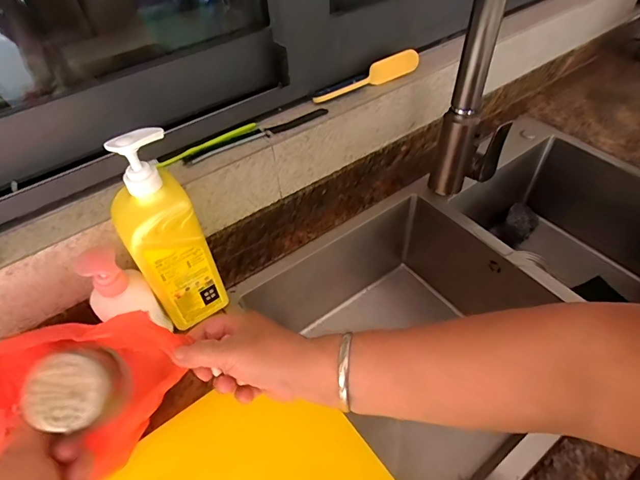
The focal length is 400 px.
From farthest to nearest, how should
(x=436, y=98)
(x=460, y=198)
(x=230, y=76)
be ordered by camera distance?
(x=460, y=198) → (x=436, y=98) → (x=230, y=76)

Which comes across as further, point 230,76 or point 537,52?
point 537,52

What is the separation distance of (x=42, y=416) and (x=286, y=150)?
1.438 ft

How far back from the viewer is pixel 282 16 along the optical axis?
1.899ft

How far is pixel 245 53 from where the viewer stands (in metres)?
0.59

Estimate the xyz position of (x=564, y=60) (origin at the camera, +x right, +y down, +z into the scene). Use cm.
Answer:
(57.6, -42.3, 95.1)

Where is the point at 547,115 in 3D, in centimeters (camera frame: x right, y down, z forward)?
(51.3, -28.0, 91.1)

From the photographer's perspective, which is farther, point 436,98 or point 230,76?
point 436,98

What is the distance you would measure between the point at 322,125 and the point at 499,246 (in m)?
0.35

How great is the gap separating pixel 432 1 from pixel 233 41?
15.04 inches

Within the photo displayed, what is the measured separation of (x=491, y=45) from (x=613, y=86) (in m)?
0.82

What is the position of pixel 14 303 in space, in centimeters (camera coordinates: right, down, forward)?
(-38.5, 8.1, 50.9)

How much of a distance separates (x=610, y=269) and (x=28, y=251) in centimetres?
105.0

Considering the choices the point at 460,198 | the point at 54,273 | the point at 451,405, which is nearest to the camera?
the point at 451,405

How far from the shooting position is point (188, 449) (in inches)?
18.05

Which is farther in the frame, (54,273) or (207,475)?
(54,273)

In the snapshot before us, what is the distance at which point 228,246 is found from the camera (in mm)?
664

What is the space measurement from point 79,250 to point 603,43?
1214 mm

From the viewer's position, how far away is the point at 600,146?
837mm

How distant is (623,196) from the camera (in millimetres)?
827

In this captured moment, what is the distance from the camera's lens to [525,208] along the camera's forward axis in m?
0.96

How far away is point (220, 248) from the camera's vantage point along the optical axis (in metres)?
0.66

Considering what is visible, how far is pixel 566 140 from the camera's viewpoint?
2.803ft
